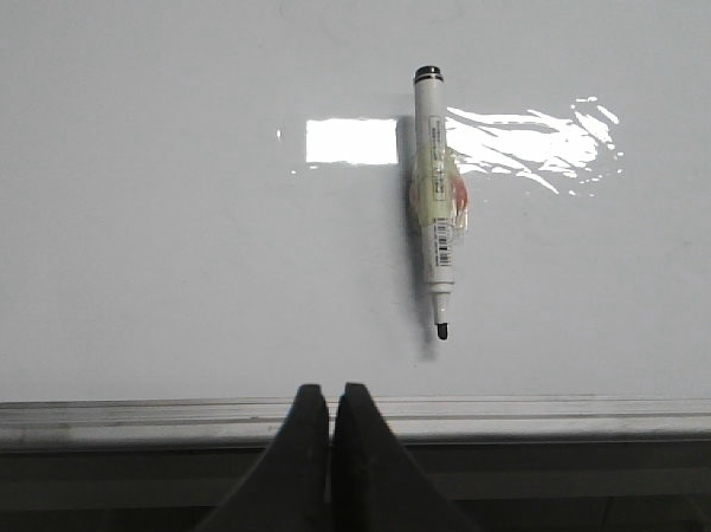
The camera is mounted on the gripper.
[request] What's the range from the camera to the whiteboard at (x=133, y=238)? In cm, please.
[reply] About 28.7 cm from the camera.
[request] Is the uncapped marker at (x=434, y=213) left or right of the gripper, and by how much? In cm, please.
[reply] Approximately 5.3 cm to the right.
[request] How far do I need to slide sideways to line up with the whiteboard at (x=133, y=238)? In cm, please.
[reply] Maybe 9.5 cm to the left.
[request] What is the forward (approach-axis) distance from the jaw tips to the uncapped marker at (x=434, y=213)? In cm, please.
[reply] The uncapped marker at (x=434, y=213): 17.8 cm.
